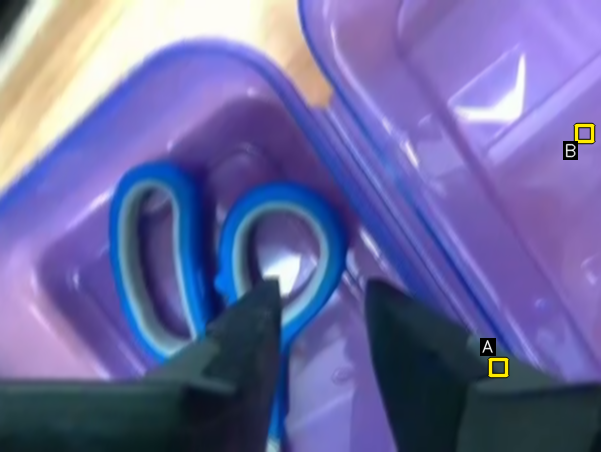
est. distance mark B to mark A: 3 inches
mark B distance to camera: 4 inches
